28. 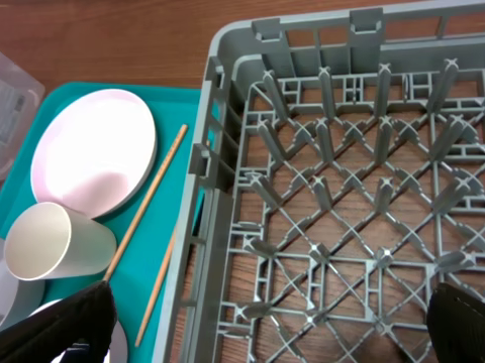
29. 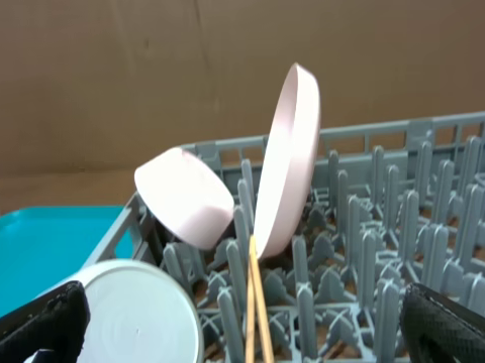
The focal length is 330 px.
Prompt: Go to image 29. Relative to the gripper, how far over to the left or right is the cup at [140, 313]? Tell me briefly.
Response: My estimate is 64 mm to the left.

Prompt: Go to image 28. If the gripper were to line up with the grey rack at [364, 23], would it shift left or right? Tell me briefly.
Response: Looks like right.

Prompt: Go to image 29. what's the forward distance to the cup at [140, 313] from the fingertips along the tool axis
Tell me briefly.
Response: About 77 mm.

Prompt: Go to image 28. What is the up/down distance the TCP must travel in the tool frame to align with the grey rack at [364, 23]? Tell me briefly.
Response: Jog 78 mm up.

